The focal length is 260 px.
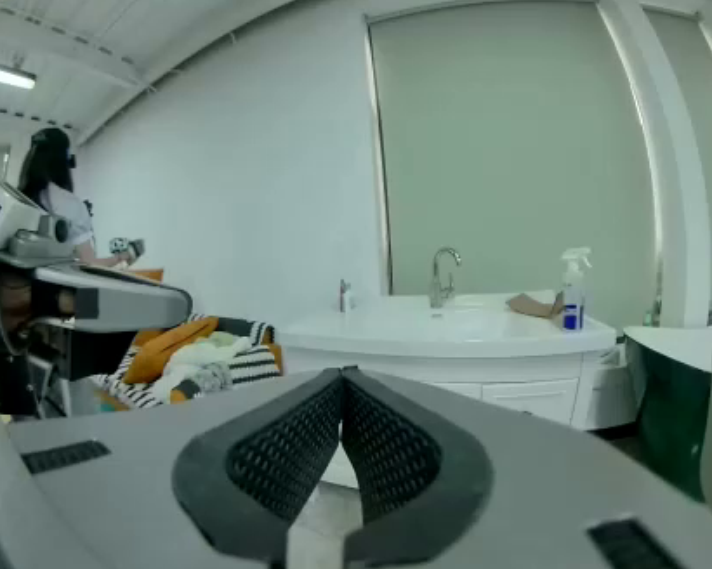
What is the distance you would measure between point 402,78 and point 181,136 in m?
1.664

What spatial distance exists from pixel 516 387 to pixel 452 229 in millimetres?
812

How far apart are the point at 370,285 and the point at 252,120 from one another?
1243 mm

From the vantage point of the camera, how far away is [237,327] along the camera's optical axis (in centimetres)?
145.2

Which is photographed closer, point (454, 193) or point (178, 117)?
point (454, 193)

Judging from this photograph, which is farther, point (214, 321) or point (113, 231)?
point (113, 231)

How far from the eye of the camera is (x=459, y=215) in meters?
1.224

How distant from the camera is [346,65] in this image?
111.9 centimetres

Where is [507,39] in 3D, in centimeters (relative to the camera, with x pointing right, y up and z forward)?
(91.8, 138.0, 96.3)

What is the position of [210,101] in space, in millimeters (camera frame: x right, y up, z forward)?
(-1060, 1290, 1408)

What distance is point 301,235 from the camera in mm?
1319

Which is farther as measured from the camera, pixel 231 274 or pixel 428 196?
pixel 231 274

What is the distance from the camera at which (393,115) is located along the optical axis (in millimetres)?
1237

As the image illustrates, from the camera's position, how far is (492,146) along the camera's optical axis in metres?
1.120

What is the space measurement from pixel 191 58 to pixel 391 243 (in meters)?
2.306

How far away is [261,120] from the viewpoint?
4.287 feet

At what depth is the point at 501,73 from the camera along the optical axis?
102.7cm

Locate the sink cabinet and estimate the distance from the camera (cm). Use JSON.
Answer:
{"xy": [485, 344], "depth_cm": 65.2}
